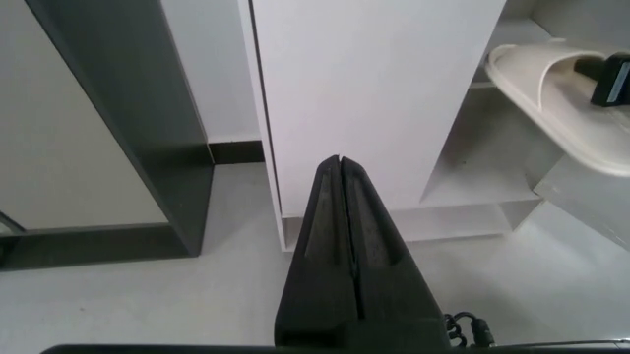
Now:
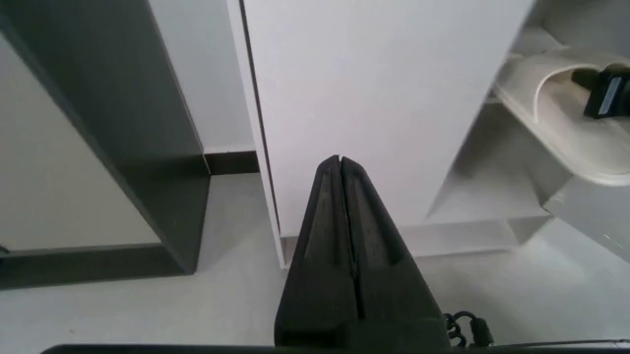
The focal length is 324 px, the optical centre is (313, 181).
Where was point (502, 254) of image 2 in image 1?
[495, 238]
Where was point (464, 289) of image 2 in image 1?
[458, 271]
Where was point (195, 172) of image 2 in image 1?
[197, 162]
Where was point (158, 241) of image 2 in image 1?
[166, 221]
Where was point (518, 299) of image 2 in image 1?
[510, 281]
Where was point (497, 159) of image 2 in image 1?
[490, 147]
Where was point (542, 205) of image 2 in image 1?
[532, 188]
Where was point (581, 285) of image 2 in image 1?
[571, 268]
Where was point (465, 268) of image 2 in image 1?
[459, 252]
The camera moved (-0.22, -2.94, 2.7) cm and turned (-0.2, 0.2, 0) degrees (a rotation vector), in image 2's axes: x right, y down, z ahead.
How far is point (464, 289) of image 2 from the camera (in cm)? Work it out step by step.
Same point in image 1: (458, 271)
Lens distortion: small
With the camera's turn undone = (458, 271) rotated by (0.2, -0.2, 0) degrees = (457, 270)
Parallax in y = 270 − 289 = -19 px
Pixels from centre = 270 − 181 = 89 px
Depth = (focal length × move down − pixels from centre × move ahead) / parallax = (324 × (-2.94) − 89 × 2.7) / (-19) = (-952.56 − 240.3) / (-19) = -1192.86 / (-19) = 62.8 cm
